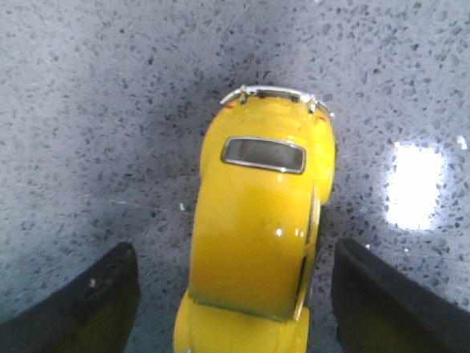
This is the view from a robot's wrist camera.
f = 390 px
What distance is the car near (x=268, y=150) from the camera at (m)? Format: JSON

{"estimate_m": 0.113}

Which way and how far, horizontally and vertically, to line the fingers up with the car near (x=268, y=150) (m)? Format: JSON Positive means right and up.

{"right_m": 0.011, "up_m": 0.039}

